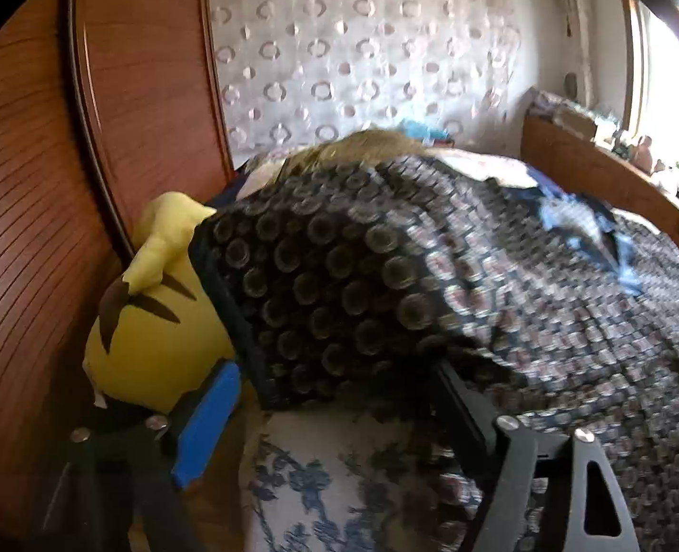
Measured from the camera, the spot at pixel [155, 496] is 0.04 meters away.
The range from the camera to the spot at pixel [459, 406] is 0.08 meters.
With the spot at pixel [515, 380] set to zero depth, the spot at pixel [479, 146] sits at 1.77 meters.
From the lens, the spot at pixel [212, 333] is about 0.33 meters away.
